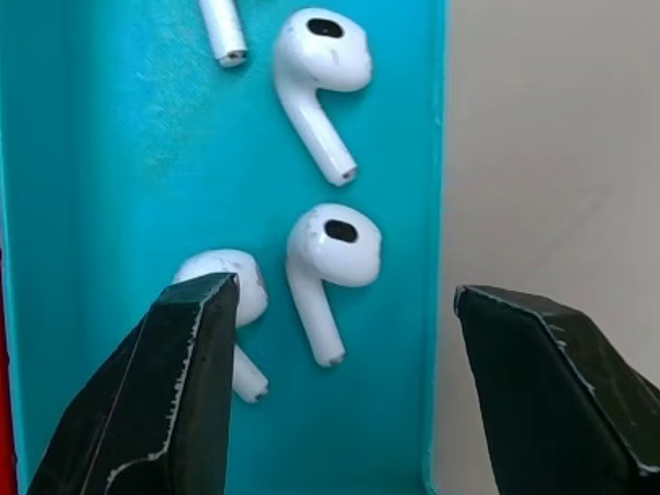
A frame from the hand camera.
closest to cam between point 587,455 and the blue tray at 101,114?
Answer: The nearer one is point 587,455.
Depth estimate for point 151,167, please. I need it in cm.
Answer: Looks like 13.2 centimeters.
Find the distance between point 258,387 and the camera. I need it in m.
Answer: Roughly 0.135 meters.
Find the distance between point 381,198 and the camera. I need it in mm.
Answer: About 135 millimeters.
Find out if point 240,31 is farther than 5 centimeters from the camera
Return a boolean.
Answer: True
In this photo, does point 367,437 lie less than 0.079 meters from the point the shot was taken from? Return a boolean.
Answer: False
